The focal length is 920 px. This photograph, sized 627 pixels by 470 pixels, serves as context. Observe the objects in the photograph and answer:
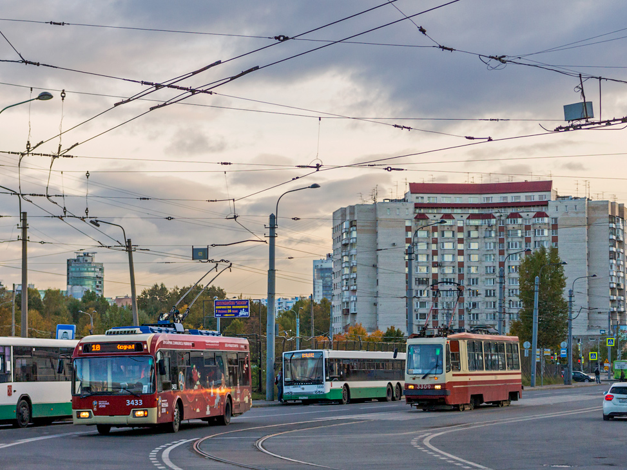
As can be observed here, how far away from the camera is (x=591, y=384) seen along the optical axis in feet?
254

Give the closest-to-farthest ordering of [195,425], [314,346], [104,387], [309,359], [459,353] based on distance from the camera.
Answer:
1. [104,387]
2. [195,425]
3. [459,353]
4. [309,359]
5. [314,346]

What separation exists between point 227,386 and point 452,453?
1164 centimetres

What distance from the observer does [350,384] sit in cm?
4517

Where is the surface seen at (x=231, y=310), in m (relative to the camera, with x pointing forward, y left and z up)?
(61.10, 5.48, -4.99)

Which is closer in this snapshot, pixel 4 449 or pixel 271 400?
pixel 4 449

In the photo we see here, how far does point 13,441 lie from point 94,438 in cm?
224

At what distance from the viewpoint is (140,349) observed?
23038 mm

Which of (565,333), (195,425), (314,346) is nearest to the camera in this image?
(195,425)

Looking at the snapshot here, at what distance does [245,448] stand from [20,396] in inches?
434

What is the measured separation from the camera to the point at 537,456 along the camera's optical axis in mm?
17263

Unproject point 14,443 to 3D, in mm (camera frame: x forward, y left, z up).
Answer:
(19436, 6301, -4408)

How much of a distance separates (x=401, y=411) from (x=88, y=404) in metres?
15.5

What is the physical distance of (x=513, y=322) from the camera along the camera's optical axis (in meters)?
79.1

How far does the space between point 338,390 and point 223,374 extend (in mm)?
17151

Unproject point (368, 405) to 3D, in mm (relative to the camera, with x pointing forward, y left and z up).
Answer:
(42535, -2569, -7899)

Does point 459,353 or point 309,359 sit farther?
point 309,359

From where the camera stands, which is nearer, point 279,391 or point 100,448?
point 100,448

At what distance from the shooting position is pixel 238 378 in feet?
95.1

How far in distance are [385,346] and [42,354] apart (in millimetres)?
26341

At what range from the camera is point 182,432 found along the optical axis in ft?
78.2

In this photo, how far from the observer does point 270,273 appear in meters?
42.5

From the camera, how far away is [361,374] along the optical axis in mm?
45943
